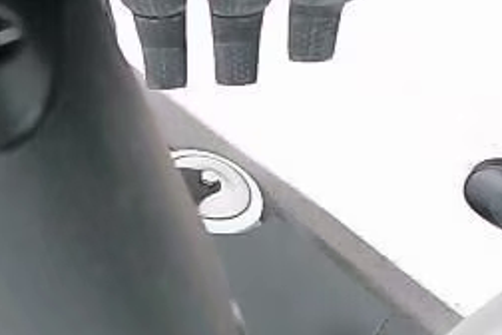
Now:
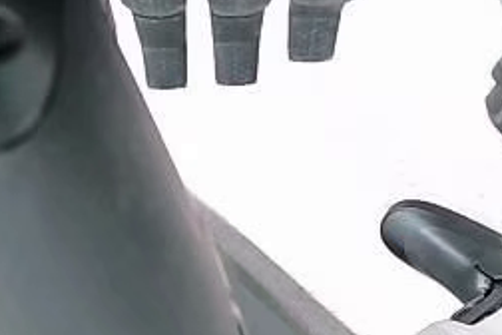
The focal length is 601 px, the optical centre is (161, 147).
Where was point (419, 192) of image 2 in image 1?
out of view
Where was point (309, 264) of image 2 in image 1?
[391, 231]
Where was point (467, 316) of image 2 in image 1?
out of view
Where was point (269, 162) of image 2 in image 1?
[345, 131]
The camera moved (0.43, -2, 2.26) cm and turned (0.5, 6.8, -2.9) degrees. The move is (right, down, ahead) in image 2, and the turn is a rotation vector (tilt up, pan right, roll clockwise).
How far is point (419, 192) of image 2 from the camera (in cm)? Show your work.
In image 1: out of view, so can't triangulate
Depth ≈ 57.5 cm
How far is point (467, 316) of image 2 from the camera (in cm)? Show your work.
In image 1: out of view, so can't triangulate
Depth ≈ 51.5 cm
